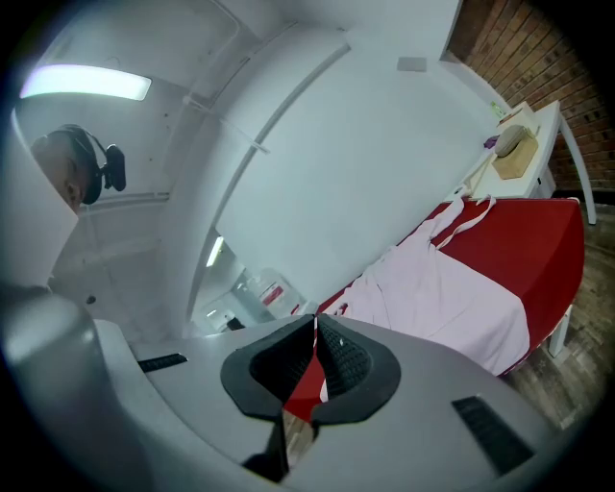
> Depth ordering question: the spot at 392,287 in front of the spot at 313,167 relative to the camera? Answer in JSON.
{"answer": true}
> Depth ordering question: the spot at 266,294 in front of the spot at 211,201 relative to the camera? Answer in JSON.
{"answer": true}
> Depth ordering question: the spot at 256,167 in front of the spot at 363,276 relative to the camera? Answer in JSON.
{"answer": false}
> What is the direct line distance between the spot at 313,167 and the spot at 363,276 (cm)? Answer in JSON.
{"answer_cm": 82.9}
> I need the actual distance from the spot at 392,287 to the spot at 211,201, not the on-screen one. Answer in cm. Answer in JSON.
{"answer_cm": 173.7}
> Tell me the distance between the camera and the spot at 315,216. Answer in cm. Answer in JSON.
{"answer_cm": 104.7}
